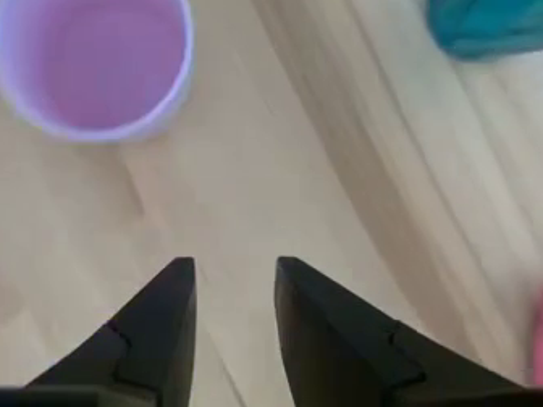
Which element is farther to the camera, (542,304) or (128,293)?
(542,304)

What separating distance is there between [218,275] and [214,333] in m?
0.036

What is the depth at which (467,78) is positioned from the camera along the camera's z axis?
13.30 inches

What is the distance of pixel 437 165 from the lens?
1.108 ft

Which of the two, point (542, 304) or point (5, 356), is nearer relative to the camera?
point (5, 356)

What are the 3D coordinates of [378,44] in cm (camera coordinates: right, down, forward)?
(6.4, -9.7, 32.9)

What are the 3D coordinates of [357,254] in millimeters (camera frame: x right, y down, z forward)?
(51, 31, 333)

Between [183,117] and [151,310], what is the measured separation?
0.820ft

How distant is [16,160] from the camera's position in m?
0.302

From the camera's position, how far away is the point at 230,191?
1.052ft

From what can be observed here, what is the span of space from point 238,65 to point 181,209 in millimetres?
94

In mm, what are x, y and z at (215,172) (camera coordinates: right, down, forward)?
(-35, -19, 319)

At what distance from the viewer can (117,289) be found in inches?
12.33

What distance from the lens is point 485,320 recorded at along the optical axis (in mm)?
346

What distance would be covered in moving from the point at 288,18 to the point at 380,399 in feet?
0.949

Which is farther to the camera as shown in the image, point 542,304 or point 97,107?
point 542,304

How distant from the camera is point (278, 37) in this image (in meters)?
0.321

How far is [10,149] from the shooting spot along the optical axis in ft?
0.986

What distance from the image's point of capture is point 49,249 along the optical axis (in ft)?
1.005

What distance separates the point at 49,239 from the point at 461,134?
26.1cm

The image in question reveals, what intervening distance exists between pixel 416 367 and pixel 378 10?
0.981 ft
